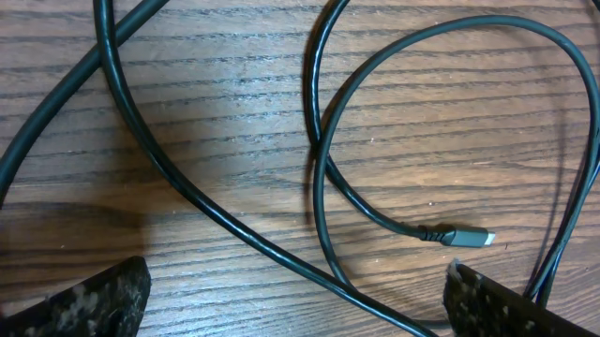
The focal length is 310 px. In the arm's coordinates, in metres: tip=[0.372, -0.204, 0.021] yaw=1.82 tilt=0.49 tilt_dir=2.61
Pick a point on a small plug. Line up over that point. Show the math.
Small plug: at (457, 235)
Going straight down, the gripper lands at: (282, 256)
Gap right in the picture: about 0.088 m
Gap up in the picture: about -0.004 m
Picture right, in the arm's axes = (cos(yaw), sin(yaw)) = (cos(1.82), sin(1.82)) = (-0.247, 0.969)
Picture up, in the arm's axes = (-sin(yaw), cos(yaw)) = (-0.969, -0.247)
Move = gap right * picture right + gap up * picture up = 0.088 * (-0.247, 0.969) + (-0.004) * (-0.969, -0.247) = (-0.018, 0.086) m
Target = tip + move = (0.372, -0.204) + (-0.018, 0.086) = (0.354, -0.118) m
Distance to move = sqrt((-0.018)^2 + 0.086^2) = 0.088 m
Lined up before moving (within 0.02 m)? 0.088 >= 0.02, so no
